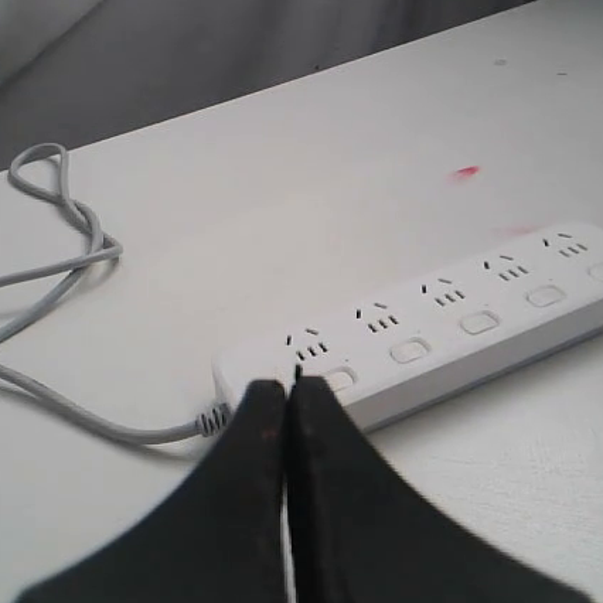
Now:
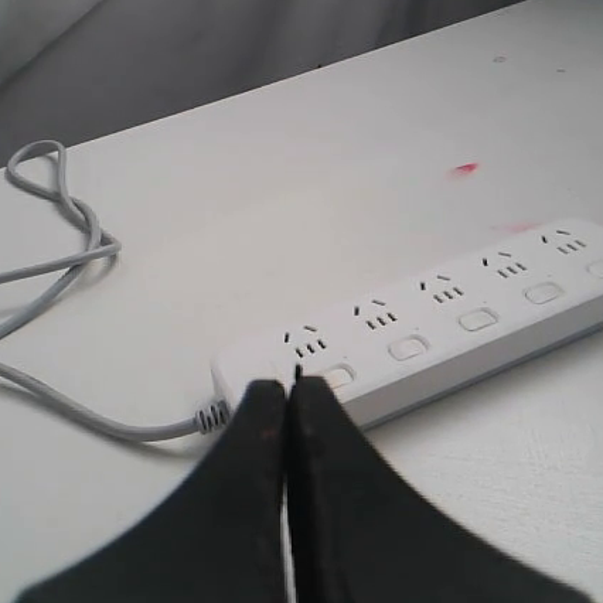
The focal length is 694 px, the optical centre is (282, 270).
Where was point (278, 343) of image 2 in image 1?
[279, 346]
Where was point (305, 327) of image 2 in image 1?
[306, 330]
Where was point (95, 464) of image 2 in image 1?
[97, 467]
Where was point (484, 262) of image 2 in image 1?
[486, 265]
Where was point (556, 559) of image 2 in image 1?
[559, 563]
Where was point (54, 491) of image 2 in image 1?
[56, 494]
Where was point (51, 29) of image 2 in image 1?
[52, 31]
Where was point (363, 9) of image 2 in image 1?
[363, 11]
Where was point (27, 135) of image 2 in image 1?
[29, 137]
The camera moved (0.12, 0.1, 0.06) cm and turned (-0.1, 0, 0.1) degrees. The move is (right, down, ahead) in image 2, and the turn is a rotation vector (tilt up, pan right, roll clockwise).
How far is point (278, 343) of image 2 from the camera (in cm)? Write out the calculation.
In image 1: (279, 346)
Lens distortion: small
Without the rotation = (279, 346) rotated by (0.1, 0, -0.1) degrees = (279, 345)
Parallax in y = 345 − 343 = 2 px, too small to triangulate
Estimated depth ≈ 34.5 cm
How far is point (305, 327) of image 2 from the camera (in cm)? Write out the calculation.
In image 1: (306, 330)
Lens distortion: small
Without the rotation = (306, 330) rotated by (0.1, 0, -0.1) degrees = (306, 329)
Parallax in y = 329 − 327 = 2 px, too small to triangulate
Estimated depth ≈ 35.2 cm
